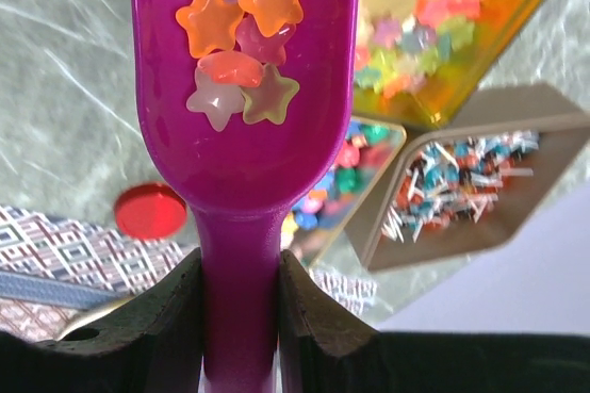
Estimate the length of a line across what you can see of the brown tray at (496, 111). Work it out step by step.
Actual size ≈ 22.1 cm
Edges: (395, 266), (539, 84)
Size in pixels = √((539 - 395)² + (266 - 84)²) = 232 px
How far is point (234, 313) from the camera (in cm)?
11.8
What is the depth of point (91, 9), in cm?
24.7
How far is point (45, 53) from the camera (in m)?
0.259
